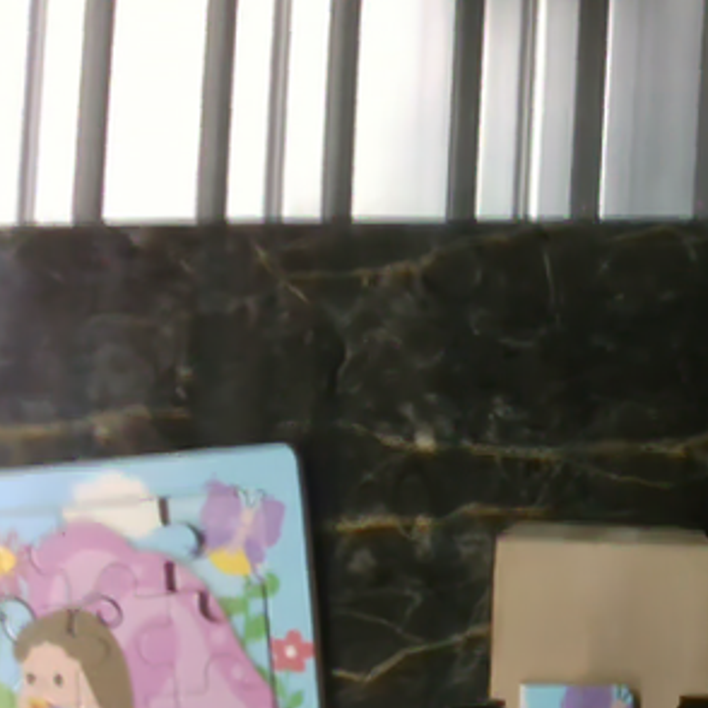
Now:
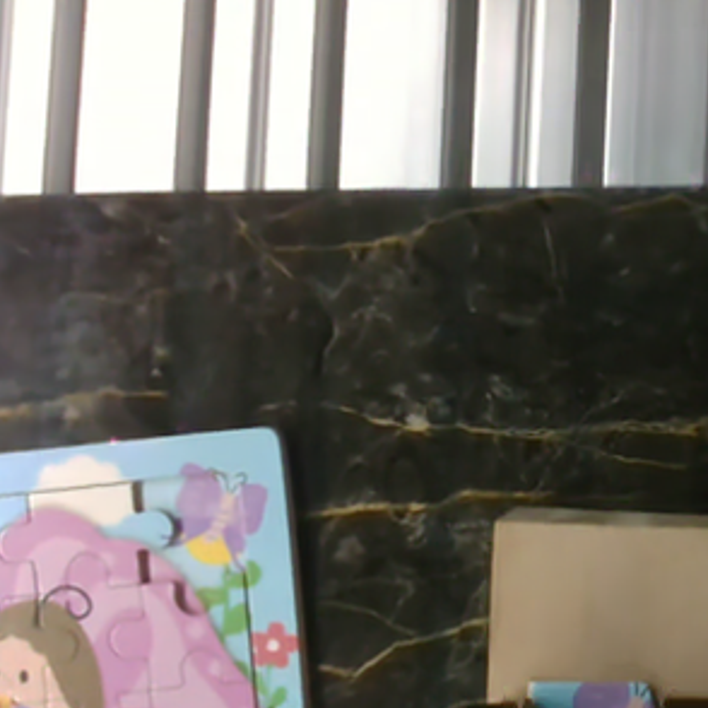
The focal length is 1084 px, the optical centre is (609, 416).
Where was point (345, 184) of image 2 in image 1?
[357, 214]
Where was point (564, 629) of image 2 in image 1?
[560, 639]
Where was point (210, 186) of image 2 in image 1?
[231, 217]
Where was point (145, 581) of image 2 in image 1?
[172, 591]
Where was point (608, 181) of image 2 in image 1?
[603, 213]
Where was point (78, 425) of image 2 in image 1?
[108, 442]
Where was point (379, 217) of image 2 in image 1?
[389, 247]
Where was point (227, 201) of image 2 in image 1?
[247, 231]
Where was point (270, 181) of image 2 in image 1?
[287, 212]
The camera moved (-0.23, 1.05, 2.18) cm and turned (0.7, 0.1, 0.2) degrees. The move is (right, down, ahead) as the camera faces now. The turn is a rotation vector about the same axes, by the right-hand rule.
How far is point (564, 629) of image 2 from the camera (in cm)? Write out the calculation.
In image 1: (560, 639)
Lens distortion: small
With the camera's turn undone = (560, 639) rotated by (-0.7, -0.1, -0.2) degrees = (559, 653)
Disparity in y = 653 - 629 = 24 px
Pixels from centre = 653 - 416 = 237 px
Depth = (focal length * move down - pixels from centre * move ahead) / disparity = (1084 * 1.05 - 237 * 2.18) / 24 = (1138.2 - 516.66) / 24 = 621.54 / 24 = 25.9 cm
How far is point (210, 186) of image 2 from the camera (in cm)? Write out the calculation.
In image 1: (231, 217)
Lens distortion: small
With the camera's turn undone = (231, 217) rotated by (-0.7, -0.1, -0.2) degrees = (229, 232)
Disparity in y = 232 - 186 = 46 px
Pixels from centre = 232 - 416 = -184 px
Depth = (focal length * move down - pixels from centre * move ahead) / disparity = (1084 * 1.05 - (-184) * 2.18) / 46 = (1138.2 - (-401.12)) / 46 = 1539.32 / 46 = 33.5 cm
